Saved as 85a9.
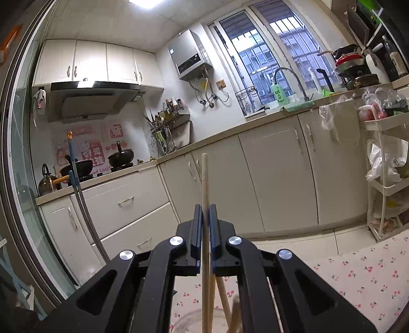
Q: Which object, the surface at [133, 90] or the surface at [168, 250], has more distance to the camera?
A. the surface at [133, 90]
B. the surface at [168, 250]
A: A
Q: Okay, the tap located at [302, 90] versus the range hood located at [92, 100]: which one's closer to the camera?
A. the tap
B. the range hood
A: A
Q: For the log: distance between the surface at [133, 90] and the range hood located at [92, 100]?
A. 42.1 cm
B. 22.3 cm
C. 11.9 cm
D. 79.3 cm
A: A
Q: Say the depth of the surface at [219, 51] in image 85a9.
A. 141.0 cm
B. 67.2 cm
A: A
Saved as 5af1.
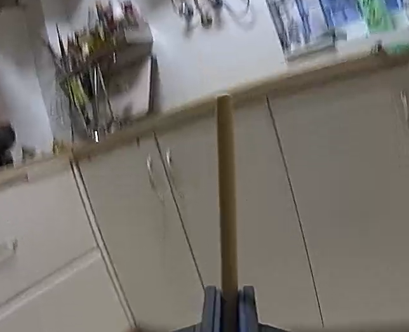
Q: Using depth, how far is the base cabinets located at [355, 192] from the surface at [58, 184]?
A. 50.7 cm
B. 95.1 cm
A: B
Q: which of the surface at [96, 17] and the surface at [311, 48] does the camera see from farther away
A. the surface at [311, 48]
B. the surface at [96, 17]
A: B
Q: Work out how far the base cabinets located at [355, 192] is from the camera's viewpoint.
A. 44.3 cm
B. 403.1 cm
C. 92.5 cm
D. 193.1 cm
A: C
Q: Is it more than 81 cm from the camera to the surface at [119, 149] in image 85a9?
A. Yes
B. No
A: A
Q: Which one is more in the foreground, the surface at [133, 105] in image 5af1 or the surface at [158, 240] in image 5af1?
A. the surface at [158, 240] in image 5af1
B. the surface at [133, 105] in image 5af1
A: A
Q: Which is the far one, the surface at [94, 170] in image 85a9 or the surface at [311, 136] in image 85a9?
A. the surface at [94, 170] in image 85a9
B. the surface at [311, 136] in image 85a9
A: A
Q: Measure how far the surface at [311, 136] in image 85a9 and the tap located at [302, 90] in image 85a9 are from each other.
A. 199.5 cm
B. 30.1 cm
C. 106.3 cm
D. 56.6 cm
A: D
